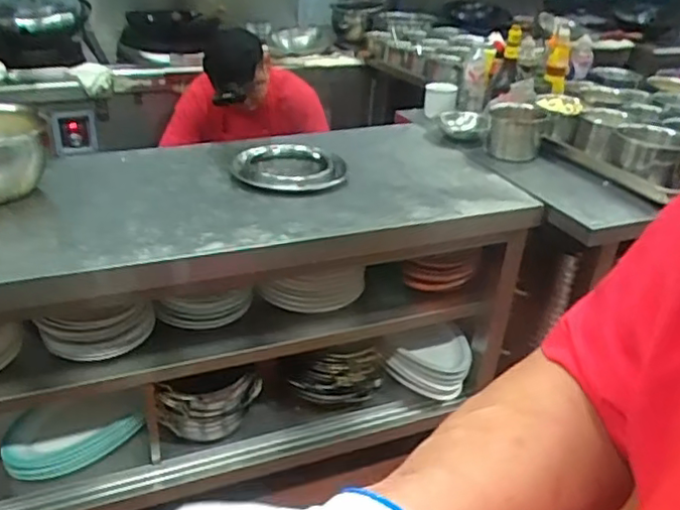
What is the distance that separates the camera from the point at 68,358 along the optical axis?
1.376m

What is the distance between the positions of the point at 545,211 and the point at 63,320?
42.32 inches

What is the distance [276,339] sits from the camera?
4.889 ft

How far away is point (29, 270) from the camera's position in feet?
3.759

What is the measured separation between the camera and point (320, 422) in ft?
5.378

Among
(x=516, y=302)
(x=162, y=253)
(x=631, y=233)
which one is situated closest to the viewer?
(x=162, y=253)

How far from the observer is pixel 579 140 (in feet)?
5.859

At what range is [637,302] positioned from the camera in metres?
0.324

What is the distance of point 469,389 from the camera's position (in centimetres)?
173.3

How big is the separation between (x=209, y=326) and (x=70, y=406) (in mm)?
339

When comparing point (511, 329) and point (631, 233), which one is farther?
point (511, 329)

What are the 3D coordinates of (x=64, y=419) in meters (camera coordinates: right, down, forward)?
(-0.601, 0.360, 1.403)

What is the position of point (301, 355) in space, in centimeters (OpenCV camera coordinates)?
(-9.0, 23.6, 152.7)

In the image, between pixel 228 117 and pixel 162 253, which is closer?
pixel 162 253

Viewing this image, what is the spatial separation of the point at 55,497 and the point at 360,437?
0.729 metres

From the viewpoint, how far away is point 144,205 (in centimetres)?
137.8

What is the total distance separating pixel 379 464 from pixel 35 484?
0.852 m

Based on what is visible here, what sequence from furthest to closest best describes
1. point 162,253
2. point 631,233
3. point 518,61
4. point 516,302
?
point 518,61 → point 516,302 → point 631,233 → point 162,253

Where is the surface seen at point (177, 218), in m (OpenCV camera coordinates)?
(-0.337, -0.076, 1.341)

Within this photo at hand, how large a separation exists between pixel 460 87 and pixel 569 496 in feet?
6.047

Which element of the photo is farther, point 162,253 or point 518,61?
point 518,61

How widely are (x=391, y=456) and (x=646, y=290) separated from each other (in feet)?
5.139

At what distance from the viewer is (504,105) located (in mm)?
1883
